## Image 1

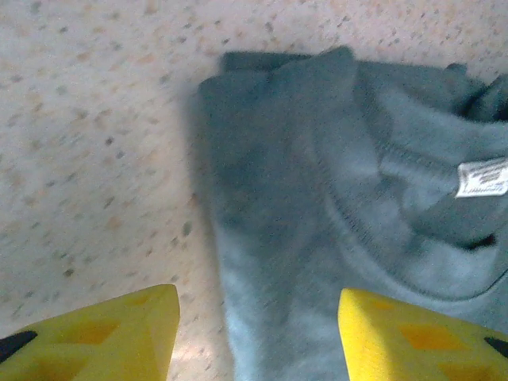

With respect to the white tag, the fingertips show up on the left side of the frame.
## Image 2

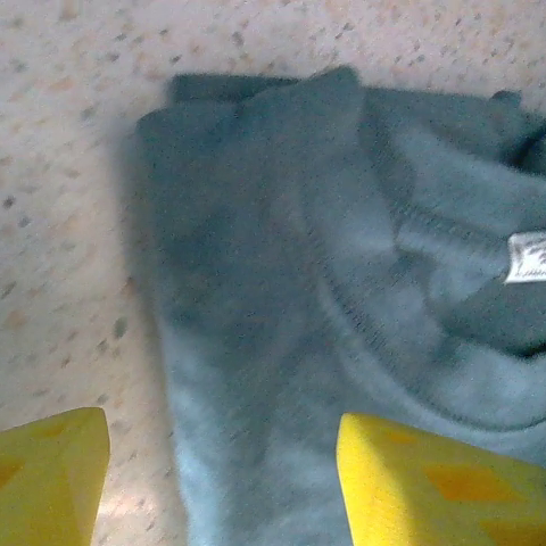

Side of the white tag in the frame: right.
